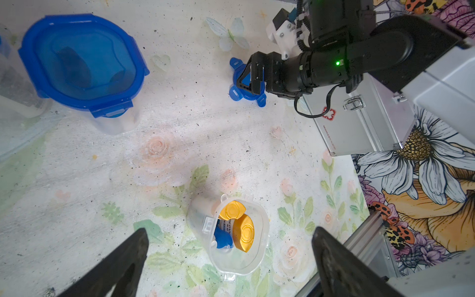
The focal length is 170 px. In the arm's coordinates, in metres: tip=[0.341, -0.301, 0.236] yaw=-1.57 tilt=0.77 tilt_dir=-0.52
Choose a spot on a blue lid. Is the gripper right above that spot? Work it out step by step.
Blue lid: at (83, 59)
Going straight down, the gripper lands at: (176, 196)
Gap right in the picture ≈ -0.106 m
Gap up in the picture ≈ 0.129 m
Picture right, in the arm's axes = (cos(yaw), sin(yaw)) = (cos(-1.57), sin(-1.57)) = (0.001, -1.000)
Picture up, in the arm's axes = (-sin(yaw), cos(yaw)) = (1.000, 0.001)
Move = gap right × picture right + gap up × picture up = -0.106 × (0.001, -1.000) + 0.129 × (1.000, 0.001) = (0.129, 0.106) m
Goal = tip + move = (0.341, -0.301) + (0.129, 0.106) = (0.470, -0.195) m
Length of the move = √(0.129² + 0.106²) = 0.167 m
Lined up (within 0.02 m)? 0.167 ≥ 0.02, so no
